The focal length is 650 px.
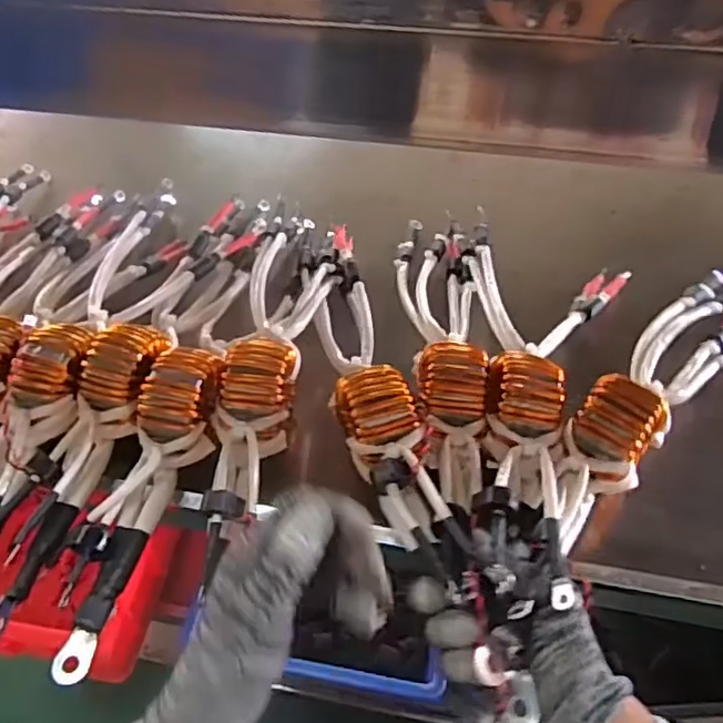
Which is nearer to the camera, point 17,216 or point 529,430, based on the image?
point 529,430

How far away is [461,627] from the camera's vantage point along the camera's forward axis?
38.7 cm

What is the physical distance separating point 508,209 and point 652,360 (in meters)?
0.284

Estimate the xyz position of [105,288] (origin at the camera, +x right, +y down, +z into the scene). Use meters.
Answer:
(-0.226, -0.065, 0.567)

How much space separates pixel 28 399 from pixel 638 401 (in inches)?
17.47

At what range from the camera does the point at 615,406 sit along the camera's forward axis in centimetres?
45.0

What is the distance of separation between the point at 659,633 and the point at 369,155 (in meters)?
0.686

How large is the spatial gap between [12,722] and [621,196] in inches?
54.62

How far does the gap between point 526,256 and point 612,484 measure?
31.1 cm

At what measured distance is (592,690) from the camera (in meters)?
0.363

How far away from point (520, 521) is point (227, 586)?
7.90 inches

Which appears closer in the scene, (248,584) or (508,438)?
(248,584)

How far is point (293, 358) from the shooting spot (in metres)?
0.492

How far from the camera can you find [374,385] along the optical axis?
466 millimetres

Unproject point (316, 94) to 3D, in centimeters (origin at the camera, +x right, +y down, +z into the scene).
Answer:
(-4.1, -24.2, 57.7)

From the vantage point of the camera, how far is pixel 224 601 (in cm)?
31.8

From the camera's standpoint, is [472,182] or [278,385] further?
[472,182]

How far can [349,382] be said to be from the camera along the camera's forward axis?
1.559 ft

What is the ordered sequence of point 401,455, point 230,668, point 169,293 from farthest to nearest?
1. point 169,293
2. point 401,455
3. point 230,668

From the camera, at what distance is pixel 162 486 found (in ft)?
1.532

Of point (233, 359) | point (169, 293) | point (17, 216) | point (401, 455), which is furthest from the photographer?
point (17, 216)

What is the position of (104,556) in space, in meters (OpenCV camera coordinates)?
(-0.167, 0.126, 0.425)

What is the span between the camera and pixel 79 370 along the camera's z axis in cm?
49.2
